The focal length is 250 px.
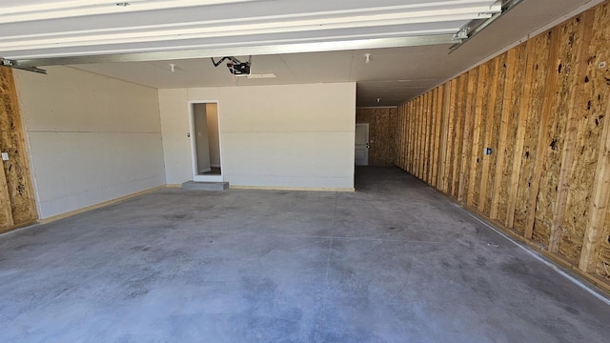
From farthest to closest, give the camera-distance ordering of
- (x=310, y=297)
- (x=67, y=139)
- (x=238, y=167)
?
(x=238, y=167) → (x=67, y=139) → (x=310, y=297)

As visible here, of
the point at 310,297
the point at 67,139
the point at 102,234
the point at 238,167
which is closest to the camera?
the point at 310,297

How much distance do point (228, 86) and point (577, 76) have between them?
6167 mm

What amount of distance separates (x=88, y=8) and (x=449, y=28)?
9.48 ft

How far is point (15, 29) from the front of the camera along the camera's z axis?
7.10 feet

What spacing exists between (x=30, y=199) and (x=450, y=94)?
26.5 ft

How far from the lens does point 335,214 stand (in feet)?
14.5

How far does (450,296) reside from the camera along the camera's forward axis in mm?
2131

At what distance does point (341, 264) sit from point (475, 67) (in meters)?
4.32

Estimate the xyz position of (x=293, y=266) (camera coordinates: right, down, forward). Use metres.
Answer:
(-0.13, 1.02, 2.67)

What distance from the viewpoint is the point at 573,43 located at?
2572 millimetres

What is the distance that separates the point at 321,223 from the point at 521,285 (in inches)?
95.8

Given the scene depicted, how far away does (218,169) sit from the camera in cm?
885

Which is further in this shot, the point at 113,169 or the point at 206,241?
the point at 113,169

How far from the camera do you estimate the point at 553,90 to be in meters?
2.81

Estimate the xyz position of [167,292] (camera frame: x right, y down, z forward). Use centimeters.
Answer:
(-123, 108, 223)

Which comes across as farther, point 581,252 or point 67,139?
point 67,139

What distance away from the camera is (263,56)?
157 inches

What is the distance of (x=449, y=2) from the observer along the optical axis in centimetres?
180

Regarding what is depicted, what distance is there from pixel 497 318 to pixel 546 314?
412 mm

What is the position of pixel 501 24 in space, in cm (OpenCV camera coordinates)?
(226, -169, 286)

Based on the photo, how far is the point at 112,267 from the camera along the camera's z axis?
2674 mm

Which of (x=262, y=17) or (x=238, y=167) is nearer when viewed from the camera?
(x=262, y=17)
